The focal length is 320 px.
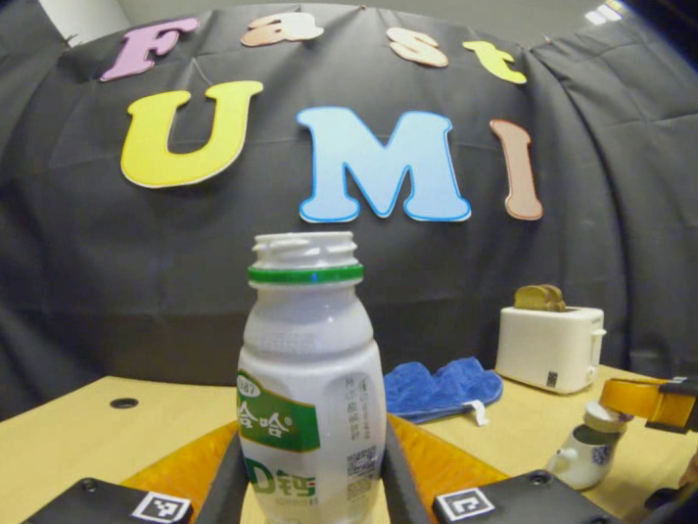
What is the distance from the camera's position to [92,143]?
59.5cm

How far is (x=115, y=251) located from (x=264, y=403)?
0.698 meters

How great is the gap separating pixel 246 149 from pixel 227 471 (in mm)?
706

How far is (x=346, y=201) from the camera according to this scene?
65.3cm

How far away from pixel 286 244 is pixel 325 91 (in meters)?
0.781

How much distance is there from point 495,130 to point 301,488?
94.8 cm

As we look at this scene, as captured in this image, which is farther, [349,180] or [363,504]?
[349,180]

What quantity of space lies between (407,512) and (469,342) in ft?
2.205

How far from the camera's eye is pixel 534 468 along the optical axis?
245 mm

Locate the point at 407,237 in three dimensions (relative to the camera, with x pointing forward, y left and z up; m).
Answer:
(0.664, -0.127, 0.060)

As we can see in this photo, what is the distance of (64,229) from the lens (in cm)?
55.0

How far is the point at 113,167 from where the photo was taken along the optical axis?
23.34 inches

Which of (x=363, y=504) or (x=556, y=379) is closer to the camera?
(x=363, y=504)

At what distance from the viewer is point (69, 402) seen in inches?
14.06

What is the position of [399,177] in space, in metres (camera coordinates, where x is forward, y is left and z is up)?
(0.674, -0.117, 0.214)

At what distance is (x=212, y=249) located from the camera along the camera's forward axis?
0.601m

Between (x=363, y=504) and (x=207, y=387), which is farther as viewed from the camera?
(x=207, y=387)

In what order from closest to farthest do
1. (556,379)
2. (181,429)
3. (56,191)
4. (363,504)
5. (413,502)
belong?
(413,502) → (363,504) → (181,429) → (556,379) → (56,191)

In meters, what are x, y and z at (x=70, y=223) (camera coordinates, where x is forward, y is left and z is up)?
(0.555, 0.694, 0.131)

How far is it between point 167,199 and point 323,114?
431 mm

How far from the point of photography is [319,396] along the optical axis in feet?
0.285

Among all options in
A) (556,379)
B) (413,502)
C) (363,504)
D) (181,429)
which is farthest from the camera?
(556,379)

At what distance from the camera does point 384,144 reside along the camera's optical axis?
0.685 metres
